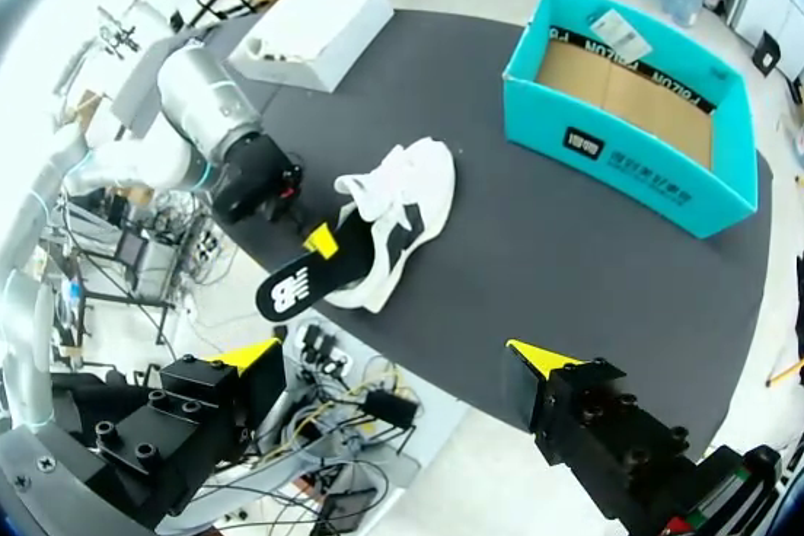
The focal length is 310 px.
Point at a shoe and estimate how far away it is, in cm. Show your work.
Position in the image: (404, 198)
Opposite edges: (384, 303), (398, 146)
Size in the image = sqrt((398 - 384)^2 + (303 - 146)^2) = 158 px
Actual size ≈ 23.2 cm
Depth = focal length * actual size / size in the image = 310 * 23.2 / 158 = 45.5 cm
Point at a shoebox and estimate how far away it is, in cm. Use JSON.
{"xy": [612, 93], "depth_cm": 41.8}
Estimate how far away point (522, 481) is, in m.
0.892
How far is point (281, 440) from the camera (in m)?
0.958
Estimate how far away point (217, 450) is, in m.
0.059
